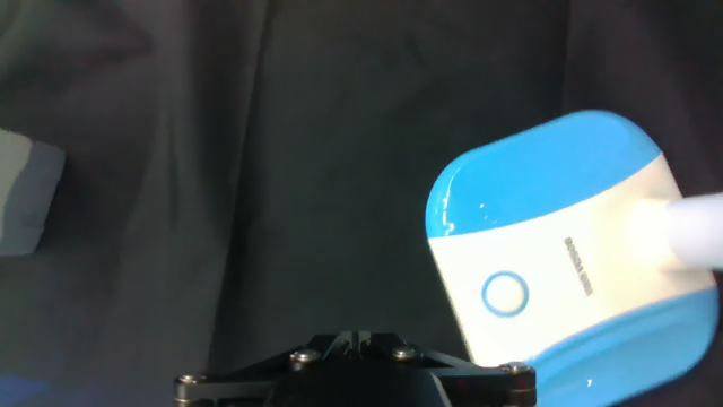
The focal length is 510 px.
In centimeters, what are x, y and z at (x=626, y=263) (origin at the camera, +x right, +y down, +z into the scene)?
(15.3, 3.8, 30.1)

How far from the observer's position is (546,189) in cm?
30.9

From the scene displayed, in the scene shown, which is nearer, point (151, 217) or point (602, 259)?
point (602, 259)

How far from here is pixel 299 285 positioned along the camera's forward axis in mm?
326

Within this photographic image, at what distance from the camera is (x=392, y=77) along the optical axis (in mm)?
341

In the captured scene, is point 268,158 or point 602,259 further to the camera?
point 268,158

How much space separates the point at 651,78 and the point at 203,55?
0.299 m

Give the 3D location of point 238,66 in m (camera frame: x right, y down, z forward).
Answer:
(-0.083, -0.087, 0.336)

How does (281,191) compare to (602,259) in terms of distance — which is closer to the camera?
(602,259)

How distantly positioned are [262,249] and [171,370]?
93mm

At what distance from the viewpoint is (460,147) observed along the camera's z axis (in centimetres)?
33.8

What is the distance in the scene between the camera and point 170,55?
0.335 metres

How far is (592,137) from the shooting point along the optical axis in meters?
0.317

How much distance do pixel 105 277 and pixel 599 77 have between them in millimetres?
347

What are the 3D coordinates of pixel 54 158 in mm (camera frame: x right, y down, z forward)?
(-190, -24, 314)

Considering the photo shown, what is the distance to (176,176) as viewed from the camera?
328mm

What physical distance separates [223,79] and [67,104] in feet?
0.331

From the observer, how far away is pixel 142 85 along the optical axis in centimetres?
33.3

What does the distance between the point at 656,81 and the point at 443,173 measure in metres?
0.162

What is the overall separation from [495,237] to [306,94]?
0.152 meters

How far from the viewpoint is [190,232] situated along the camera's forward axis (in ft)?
1.068
